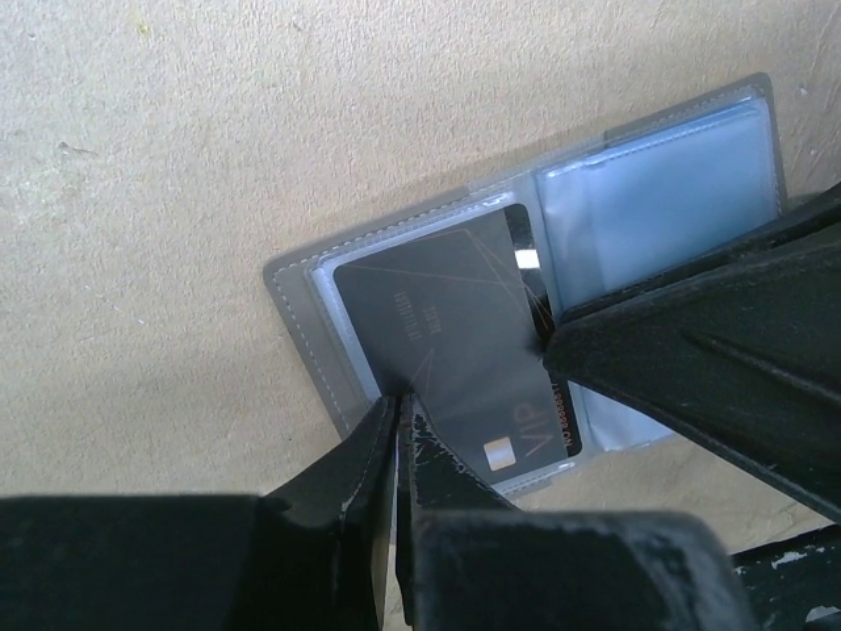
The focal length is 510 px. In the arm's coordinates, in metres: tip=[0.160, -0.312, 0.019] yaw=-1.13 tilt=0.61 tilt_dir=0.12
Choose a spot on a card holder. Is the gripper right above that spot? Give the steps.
Card holder: pixel (609, 210)
Where the gripper would land: (393, 393)
Offset right in the picture: about 0.063 m
Offset up in the picture: about 0.056 m
Picture right, in the arm's axes = (cos(yaw), sin(yaw)) = (cos(-1.13), sin(-1.13)) = (0.427, -0.904)
Picture up, in the arm's axes = (-sin(yaw), cos(yaw)) = (0.904, 0.427)
Move = offset right * picture right + offset up * picture up = 0.063 * (0.427, -0.904) + 0.056 * (0.904, 0.427) = (0.078, -0.033) m
Goal = tip + move = (0.160, -0.312) + (0.078, -0.033) = (0.238, -0.345) m
Length of the move = sqrt(0.078^2 + (-0.033)^2) = 0.085 m
Lined up (within 0.02 m)? 0.085 >= 0.02, so no
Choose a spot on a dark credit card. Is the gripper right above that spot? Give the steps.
Dark credit card: pixel (448, 308)
Where the gripper would land: (393, 393)
Offset right in the picture: about 0.015 m
Offset up in the picture: about 0.027 m
Picture right, in the arm's axes = (cos(yaw), sin(yaw)) = (cos(-1.13), sin(-1.13)) = (0.427, -0.904)
Picture up, in the arm's axes = (-sin(yaw), cos(yaw)) = (0.904, 0.427)
Move = offset right * picture right + offset up * picture up = 0.015 * (0.427, -0.904) + 0.027 * (0.904, 0.427) = (0.031, -0.002) m
Goal = tip + move = (0.160, -0.312) + (0.031, -0.002) = (0.191, -0.314) m
Length of the move = sqrt(0.031^2 + (-0.002)^2) = 0.031 m
Lined up (within 0.02 m)? 0.031 >= 0.02, so no
